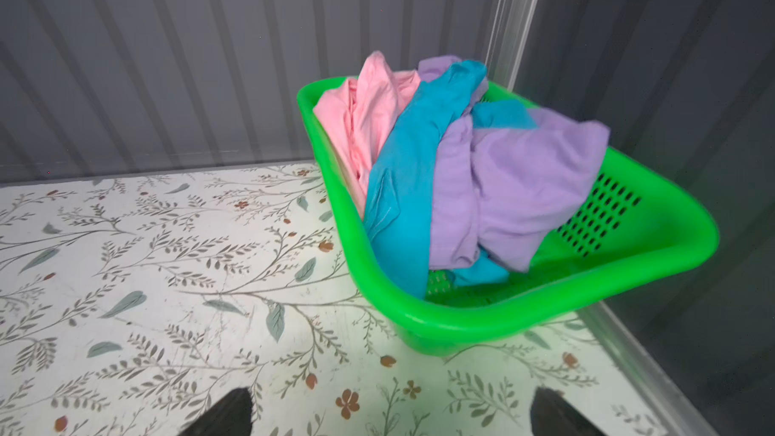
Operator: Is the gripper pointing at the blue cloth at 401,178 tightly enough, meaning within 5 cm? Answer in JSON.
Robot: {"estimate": true}
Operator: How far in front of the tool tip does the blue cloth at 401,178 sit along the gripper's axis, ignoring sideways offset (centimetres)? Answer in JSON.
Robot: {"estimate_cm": 19.7}
